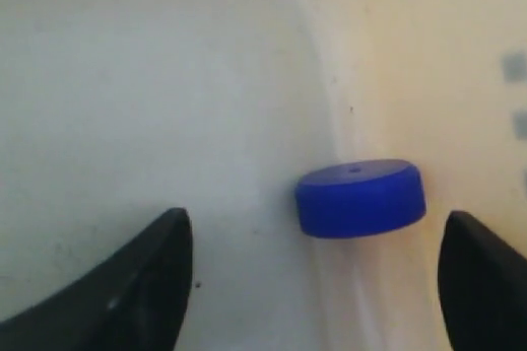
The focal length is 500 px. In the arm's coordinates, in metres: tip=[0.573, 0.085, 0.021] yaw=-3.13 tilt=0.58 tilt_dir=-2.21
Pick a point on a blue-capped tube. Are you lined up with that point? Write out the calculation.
Blue-capped tube: at (360, 198)
Spot straight below the gripper: (299, 236)
Gap right in the image ~ 0.005 m
Gap up in the image ~ 0.011 m
Image right, in the arm's axes = (cos(yaw), sin(yaw)) = (cos(-3.13), sin(-3.13)) = (-1.000, -0.012)
Image up, in the arm's axes = (-sin(yaw), cos(yaw)) = (0.012, -1.000)
Move = gap right * image right + gap up * image up = 0.005 * (-1.000, -0.012) + 0.011 * (0.012, -1.000) = (-0.005, -0.011) m
Target = tip + move = (0.573, 0.085) + (-0.005, -0.011) = (0.568, 0.074) m
Length of the move = sqrt((-0.005)**2 + (-0.011)**2) = 0.012 m
Lined up (within 0.02 m)? 0.012 < 0.02, so yes
